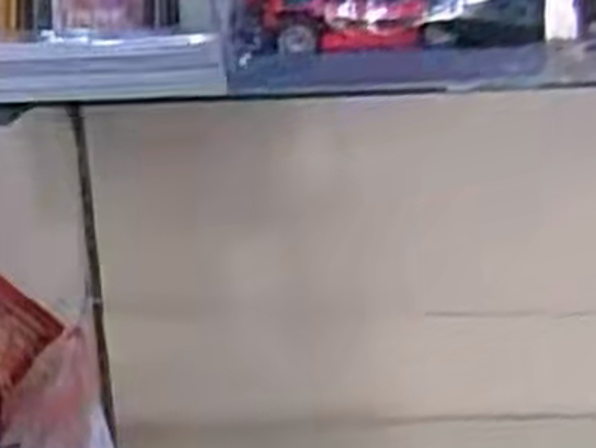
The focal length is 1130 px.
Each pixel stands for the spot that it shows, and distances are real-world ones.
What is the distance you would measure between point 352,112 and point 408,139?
7.1cm

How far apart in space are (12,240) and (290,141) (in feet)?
1.209

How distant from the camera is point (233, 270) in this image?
1376mm

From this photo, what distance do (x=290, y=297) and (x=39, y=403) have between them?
1.188ft

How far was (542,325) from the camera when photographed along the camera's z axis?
1.309 metres

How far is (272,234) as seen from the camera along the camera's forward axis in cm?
136.5

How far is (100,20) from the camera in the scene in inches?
38.48

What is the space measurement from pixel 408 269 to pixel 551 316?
17.1cm

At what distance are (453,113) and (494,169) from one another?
78mm

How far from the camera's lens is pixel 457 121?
129.3 cm

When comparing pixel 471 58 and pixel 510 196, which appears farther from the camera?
pixel 510 196

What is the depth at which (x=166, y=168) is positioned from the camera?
1.349 metres

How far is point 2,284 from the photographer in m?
1.074

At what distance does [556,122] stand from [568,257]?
5.92 inches

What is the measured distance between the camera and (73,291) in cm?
114.7

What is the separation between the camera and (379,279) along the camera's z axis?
1.355m

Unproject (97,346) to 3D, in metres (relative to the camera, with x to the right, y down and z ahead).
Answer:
(-0.210, 0.128, 1.166)

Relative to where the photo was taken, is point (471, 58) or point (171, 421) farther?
point (171, 421)

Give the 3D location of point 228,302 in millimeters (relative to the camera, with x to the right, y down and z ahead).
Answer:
(-85, 97, 1382)

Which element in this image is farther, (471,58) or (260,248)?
(260,248)

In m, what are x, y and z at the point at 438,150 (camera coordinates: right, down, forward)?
(0.159, -0.084, 1.303)
